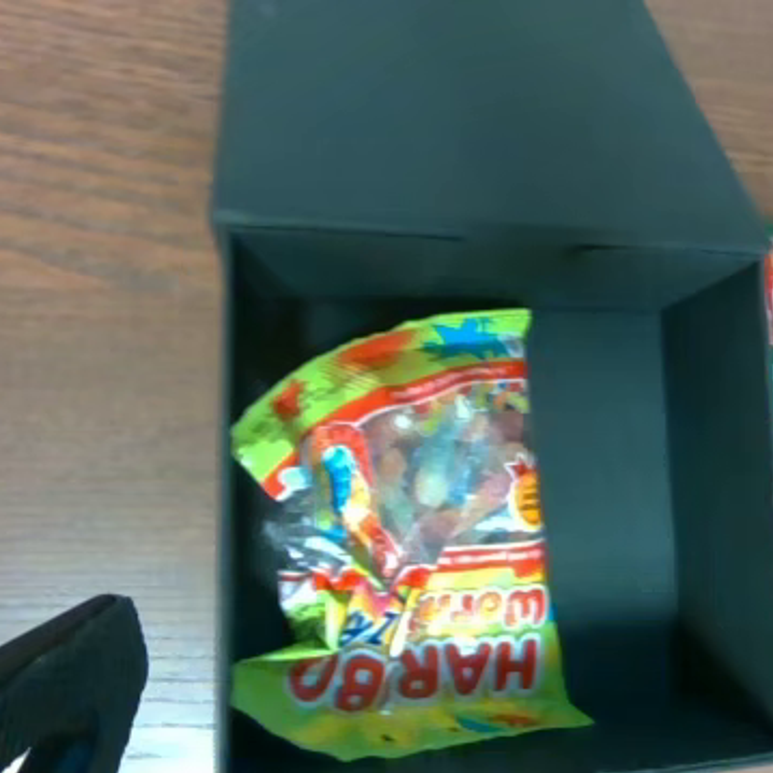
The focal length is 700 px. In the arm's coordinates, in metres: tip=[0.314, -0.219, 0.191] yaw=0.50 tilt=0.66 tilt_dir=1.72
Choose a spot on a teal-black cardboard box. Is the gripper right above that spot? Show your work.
Teal-black cardboard box: at (476, 162)
Going straight down, the gripper lands at: (335, 551)
Gap right in the image ≈ 0.042 m
Gap up in the image ≈ 0.140 m
Image right, in the arm's axes = (cos(yaw), sin(yaw)) = (cos(0.50), sin(0.50)) = (0.878, 0.479)
Image up, in the arm's axes = (-sin(yaw), cos(yaw)) = (-0.479, 0.878)
Move = gap right * image right + gap up * image up = 0.042 * (0.878, 0.479) + 0.140 * (-0.479, 0.878) = (-0.030, 0.143) m
New position = tip + move = (0.314, -0.219) + (-0.030, 0.143) = (0.284, -0.076) m
Distance to move = sqrt((-0.030)^2 + 0.143^2) = 0.146 m
Lined up (within 0.02 m)? 0.146 >= 0.02, so no
